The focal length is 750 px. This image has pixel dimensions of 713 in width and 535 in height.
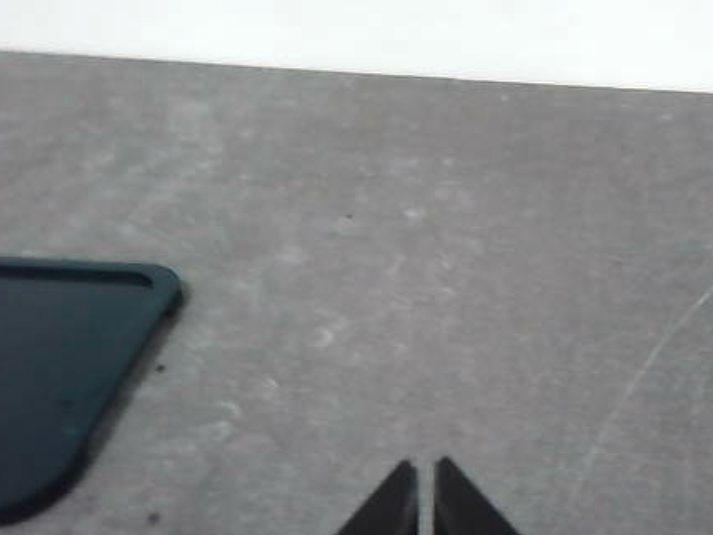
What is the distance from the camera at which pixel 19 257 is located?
41.3 centimetres

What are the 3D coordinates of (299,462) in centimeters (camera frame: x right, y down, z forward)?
(-2.2, 7.3, 28.2)

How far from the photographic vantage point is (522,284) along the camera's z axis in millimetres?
385

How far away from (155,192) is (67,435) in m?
0.219

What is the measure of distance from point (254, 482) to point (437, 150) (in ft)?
1.056

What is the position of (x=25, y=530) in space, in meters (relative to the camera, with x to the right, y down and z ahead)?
(-0.111, 0.089, 0.260)

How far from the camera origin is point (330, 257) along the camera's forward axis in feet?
1.347

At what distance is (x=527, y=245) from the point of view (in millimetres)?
419

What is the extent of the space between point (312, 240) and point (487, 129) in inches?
8.35

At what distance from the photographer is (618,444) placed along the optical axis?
0.934ft

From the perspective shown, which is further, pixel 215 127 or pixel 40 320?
pixel 215 127

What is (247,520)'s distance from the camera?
25.9 centimetres

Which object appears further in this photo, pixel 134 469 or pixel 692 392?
pixel 692 392

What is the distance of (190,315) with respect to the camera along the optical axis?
1.200 feet

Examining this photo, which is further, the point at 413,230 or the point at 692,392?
the point at 413,230

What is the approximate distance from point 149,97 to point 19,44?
0.184 metres

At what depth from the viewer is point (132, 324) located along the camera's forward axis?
35.1cm

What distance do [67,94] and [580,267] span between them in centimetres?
44.0

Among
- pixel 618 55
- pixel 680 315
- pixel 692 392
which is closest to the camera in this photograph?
pixel 692 392

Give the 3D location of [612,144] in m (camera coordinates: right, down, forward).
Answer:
(0.188, -0.091, 0.546)

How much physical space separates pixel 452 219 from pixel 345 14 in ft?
0.958

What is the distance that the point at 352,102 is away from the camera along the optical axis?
0.618 m

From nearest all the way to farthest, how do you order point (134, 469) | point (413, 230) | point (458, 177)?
1. point (134, 469)
2. point (413, 230)
3. point (458, 177)
